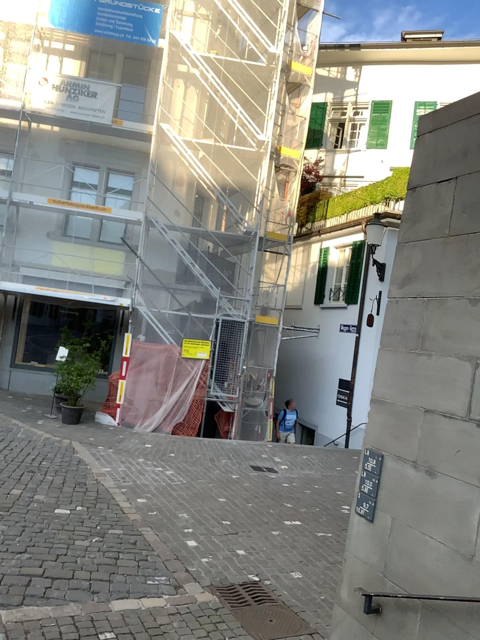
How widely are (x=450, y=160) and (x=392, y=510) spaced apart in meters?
1.79

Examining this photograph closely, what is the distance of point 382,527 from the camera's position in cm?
271

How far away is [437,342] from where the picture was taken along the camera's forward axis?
260cm

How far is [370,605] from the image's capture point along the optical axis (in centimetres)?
271

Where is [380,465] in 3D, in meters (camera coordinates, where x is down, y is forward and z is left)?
(0.80, 2.81, -0.74)

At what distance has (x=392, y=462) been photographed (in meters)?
2.72

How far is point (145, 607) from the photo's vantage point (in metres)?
4.14

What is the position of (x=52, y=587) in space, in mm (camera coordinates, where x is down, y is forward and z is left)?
(2171, 4230, 1475)

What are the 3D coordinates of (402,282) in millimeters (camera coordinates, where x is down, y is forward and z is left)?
(-166, 2904, -887)

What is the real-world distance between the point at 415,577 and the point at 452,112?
2306mm

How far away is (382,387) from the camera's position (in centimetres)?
289

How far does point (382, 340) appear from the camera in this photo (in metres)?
2.95

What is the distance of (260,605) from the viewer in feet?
14.6

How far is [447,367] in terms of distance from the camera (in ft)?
8.27
